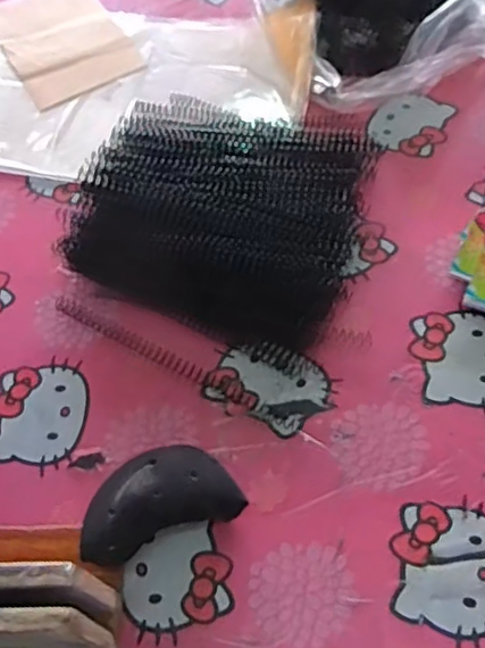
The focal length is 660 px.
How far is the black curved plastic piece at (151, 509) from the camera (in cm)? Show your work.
Opposite edges: (79, 556), (241, 489)
Actual size ≈ 11.8 cm
Apparent size = √((241 - 79)² + (556 - 489)²) = 175 px
Depth = focal length · actual size / apparent size = 660 · 11.8 / 175 = 44.5 cm
